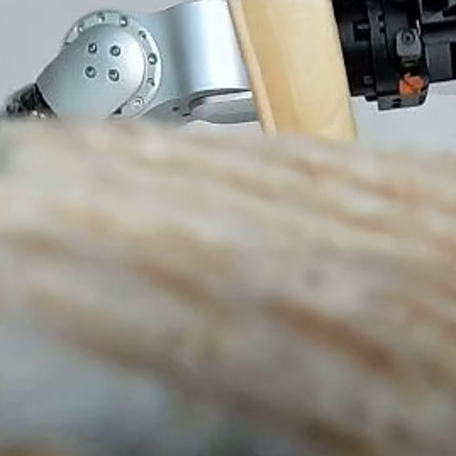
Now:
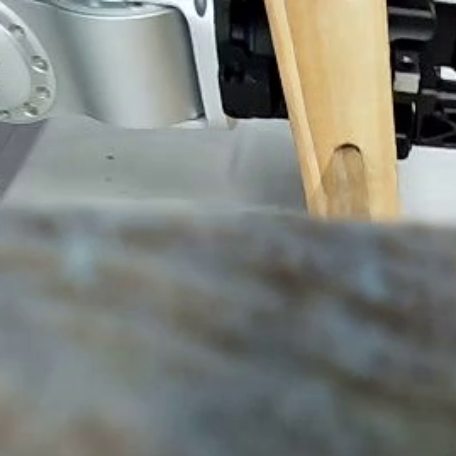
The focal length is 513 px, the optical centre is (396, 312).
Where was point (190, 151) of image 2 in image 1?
hidden
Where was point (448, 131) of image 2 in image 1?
moved
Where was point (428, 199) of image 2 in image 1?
hidden
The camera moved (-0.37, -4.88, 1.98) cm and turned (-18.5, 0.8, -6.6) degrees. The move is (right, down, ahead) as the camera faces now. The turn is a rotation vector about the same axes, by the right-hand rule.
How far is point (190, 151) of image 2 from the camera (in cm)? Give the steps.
Same point in image 1: hidden, so can't triangulate
Depth ≈ 36.5 cm
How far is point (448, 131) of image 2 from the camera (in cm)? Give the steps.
Same point in image 1: it moved, so can't triangulate
Depth ≈ 21.0 cm
